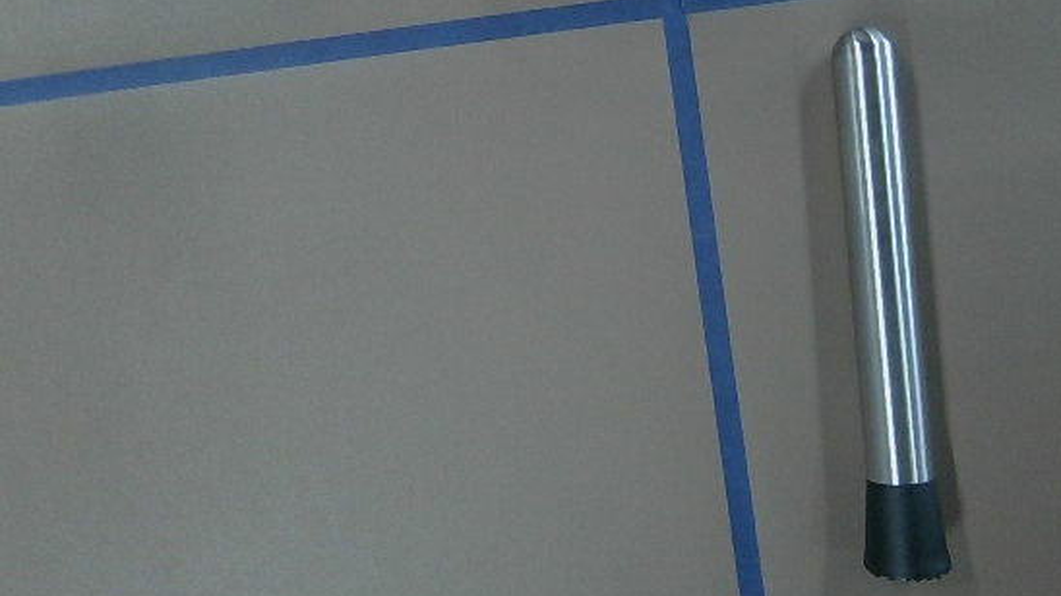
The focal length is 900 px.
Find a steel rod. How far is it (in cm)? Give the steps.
Position in the image: (891, 308)
Opposite edges: (851, 30), (910, 582)
Size in pixels = sqrt((910 - 851)^2 + (582 - 30)^2) = 555 px
Actual size: about 21.1 cm
Depth = focal length * actual size / size in pixels = 900 * 21.1 / 555 = 34.2 cm
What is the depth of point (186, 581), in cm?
36.3
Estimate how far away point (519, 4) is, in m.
0.359
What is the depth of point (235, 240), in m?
0.361
